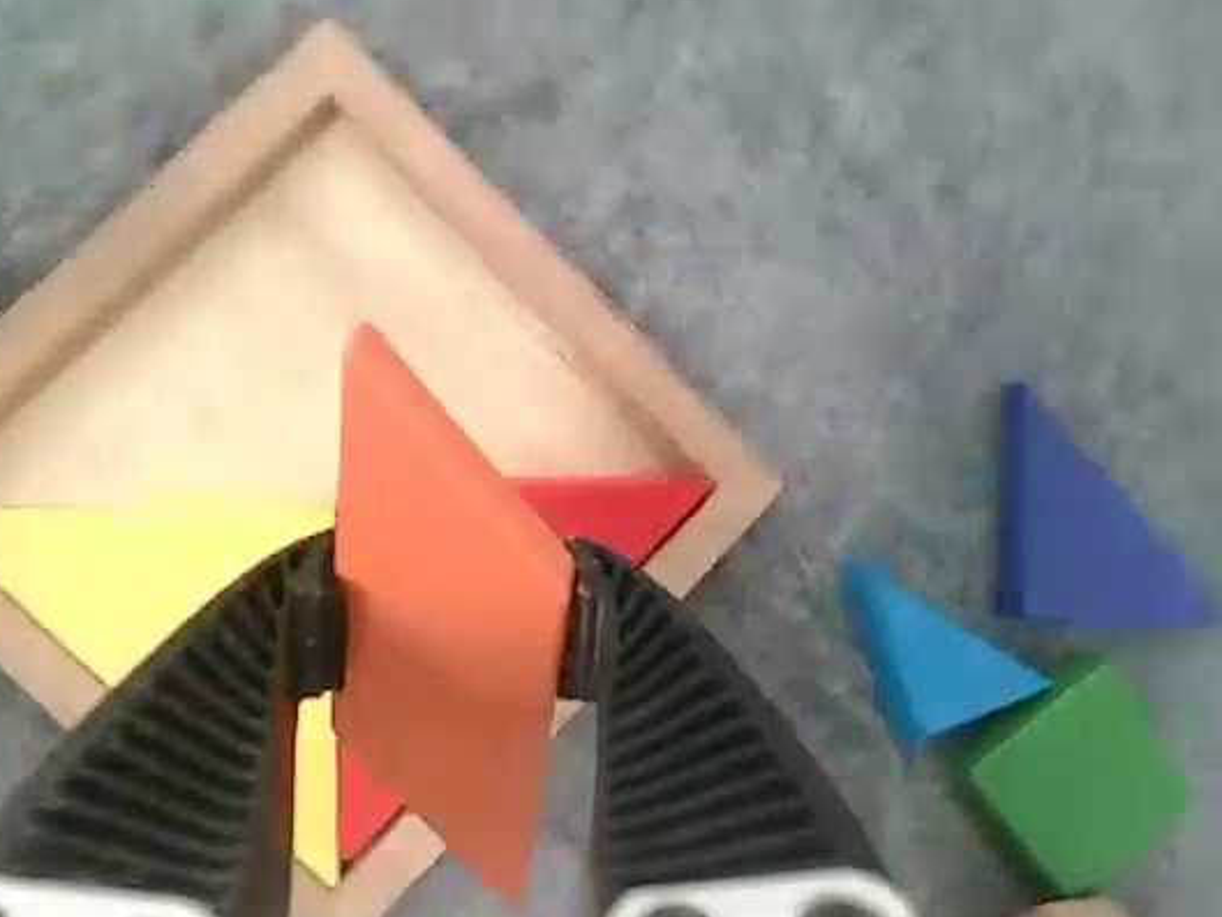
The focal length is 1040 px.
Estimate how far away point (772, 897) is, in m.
0.075
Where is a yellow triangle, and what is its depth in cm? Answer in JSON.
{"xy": [109, 578], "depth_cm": 18.3}
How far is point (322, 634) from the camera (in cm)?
11.6
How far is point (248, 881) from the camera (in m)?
0.079
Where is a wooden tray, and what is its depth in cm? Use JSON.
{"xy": [172, 361], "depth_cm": 18.9}
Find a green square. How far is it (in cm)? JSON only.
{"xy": [1075, 774], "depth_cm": 20.4}
